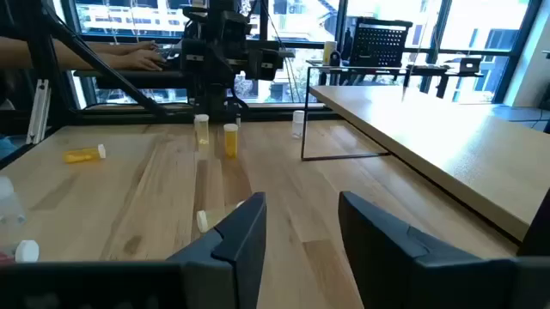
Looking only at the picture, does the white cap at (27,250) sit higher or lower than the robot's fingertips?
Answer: lower
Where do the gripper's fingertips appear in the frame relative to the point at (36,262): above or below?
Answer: above
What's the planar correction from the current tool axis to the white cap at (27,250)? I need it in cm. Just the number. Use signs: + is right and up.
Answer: [-27.0, -13.4]
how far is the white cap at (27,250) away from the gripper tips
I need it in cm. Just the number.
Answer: 33.0
